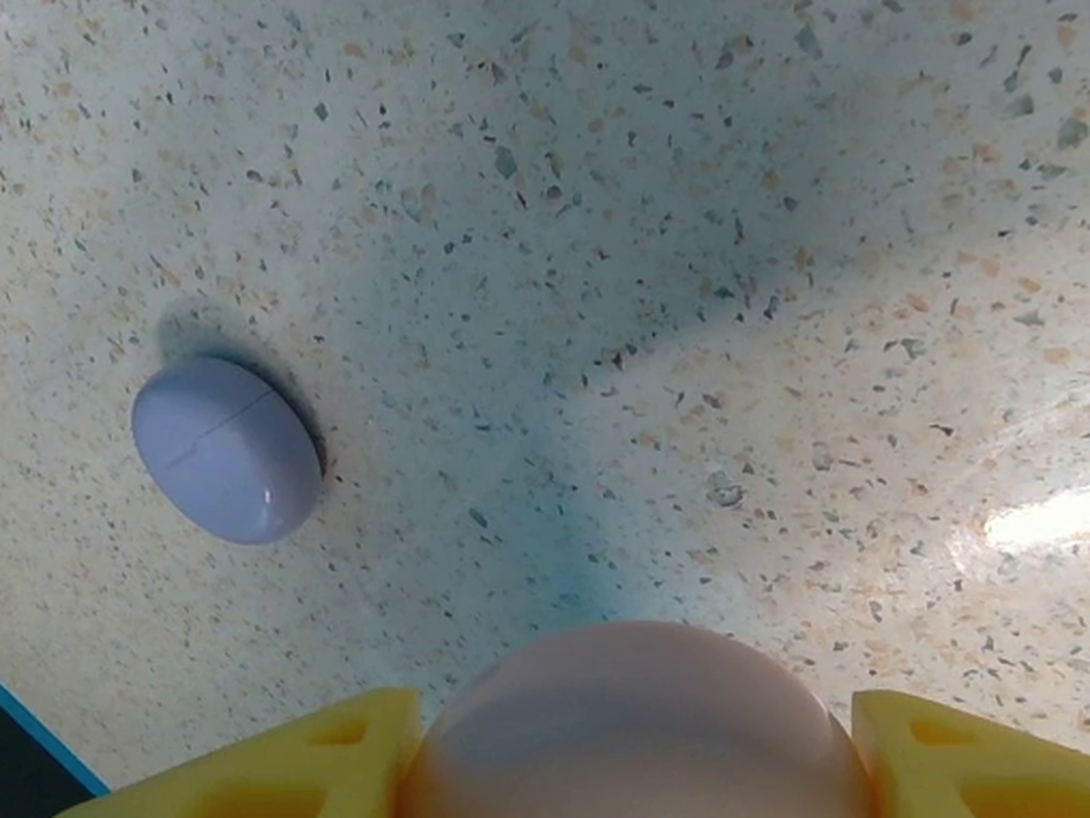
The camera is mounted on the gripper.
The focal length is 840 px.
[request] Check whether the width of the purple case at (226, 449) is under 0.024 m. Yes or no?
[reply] no
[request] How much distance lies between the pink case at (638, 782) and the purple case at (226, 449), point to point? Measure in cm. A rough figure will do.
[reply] 15 cm
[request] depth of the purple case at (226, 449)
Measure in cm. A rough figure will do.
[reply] 19 cm
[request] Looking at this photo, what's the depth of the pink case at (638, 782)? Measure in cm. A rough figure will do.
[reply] 7 cm
